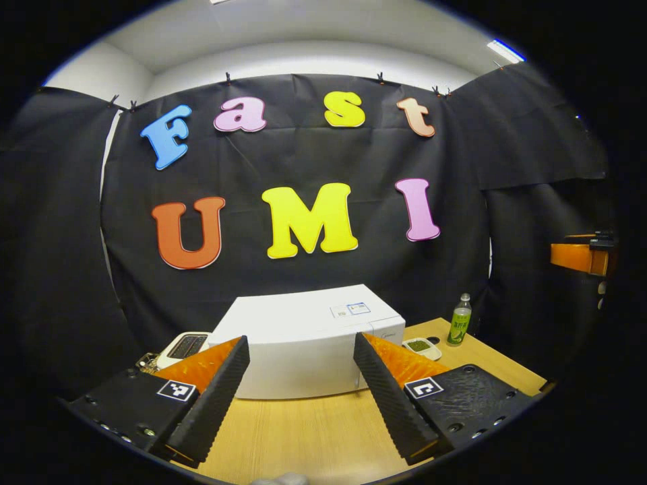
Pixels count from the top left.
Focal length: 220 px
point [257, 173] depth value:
738mm
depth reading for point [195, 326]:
674mm
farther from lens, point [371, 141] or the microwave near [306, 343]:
point [371, 141]
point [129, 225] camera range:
585mm
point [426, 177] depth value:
822mm
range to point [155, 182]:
621mm
